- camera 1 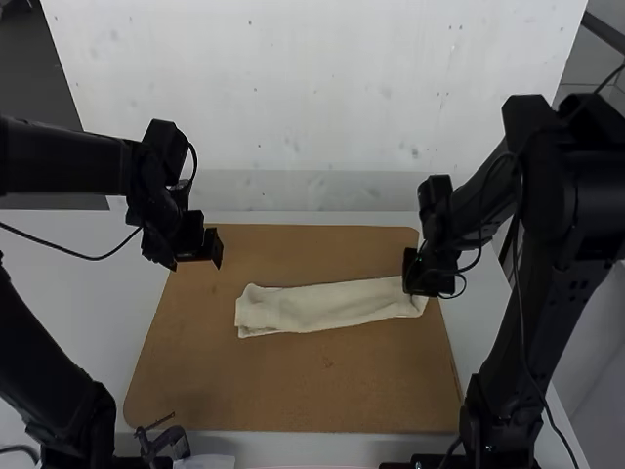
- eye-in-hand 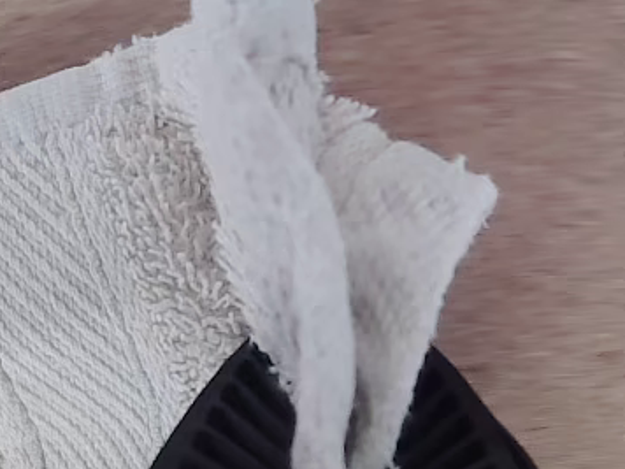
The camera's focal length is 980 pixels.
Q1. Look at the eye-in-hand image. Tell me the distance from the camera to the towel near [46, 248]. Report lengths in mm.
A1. The depth is 130 millimetres.

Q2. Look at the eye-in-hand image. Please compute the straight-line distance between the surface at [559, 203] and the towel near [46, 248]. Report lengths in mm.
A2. It's about 71 millimetres.

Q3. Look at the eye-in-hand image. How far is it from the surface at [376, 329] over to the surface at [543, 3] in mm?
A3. Looks like 51 millimetres.

